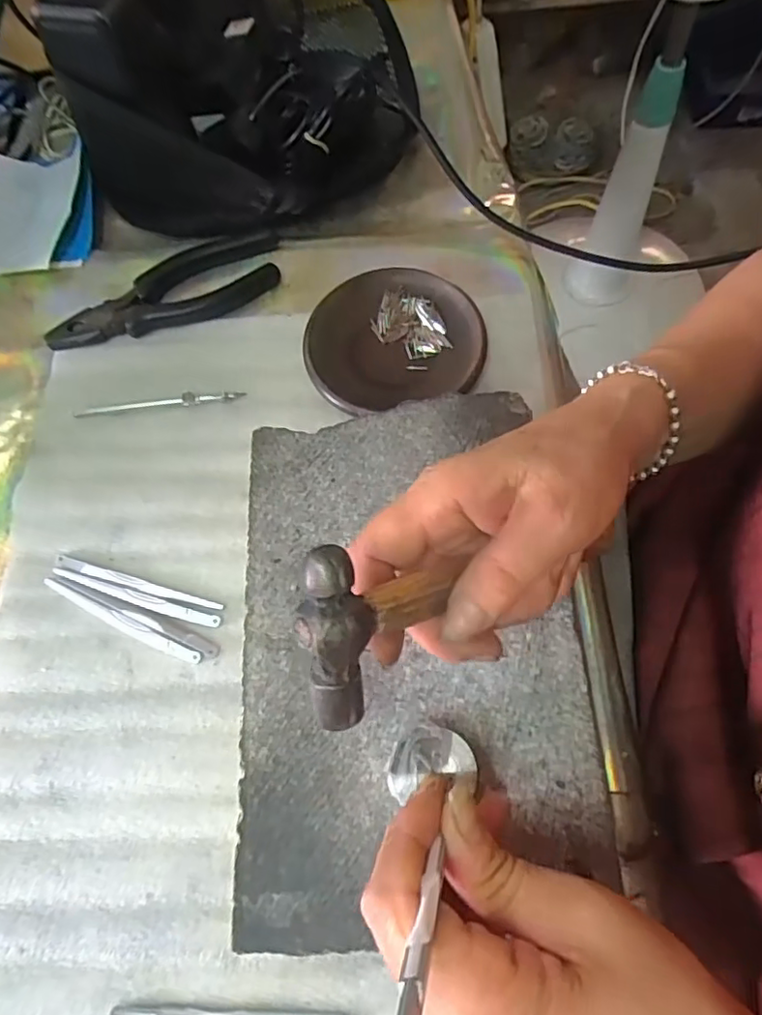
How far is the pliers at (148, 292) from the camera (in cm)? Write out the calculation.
Edges: (45, 335), (281, 276)
True span across the view ≈ 16.8 cm
Apparent span = √((281 - 45)² + (335 - 276)²) = 243 px
Focal length ≈ 600 px
Depth = focal length × true span / apparent span = 600 × 16.8 / 243 = 41.5 cm
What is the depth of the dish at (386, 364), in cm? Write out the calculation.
Edges: (302, 342), (488, 342)
True span across the view ≈ 12.1 cm
Apparent span = 488 - 302 = 186 px
Depth = focal length × true span / apparent span = 600 × 12.1 / 186 = 39.0 cm
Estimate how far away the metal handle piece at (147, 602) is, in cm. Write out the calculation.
Edges: (54, 574), (220, 623)
True span across the view ≈ 9.7 cm
Apparent span = √((220 - 54)² + (623 - 574)²) = 173 px
Depth = focal length × true span / apparent span = 600 × 9.7 / 173 = 33.6 cm
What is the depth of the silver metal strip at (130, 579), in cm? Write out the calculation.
Edges: (56, 559), (223, 610)
True span across the view ≈ 9.9 cm
Apparent span = √((223 - 56)² + (610 - 559)²) = 175 px
Depth = focal length × true span / apparent span = 600 × 9.9 / 175 = 33.9 cm
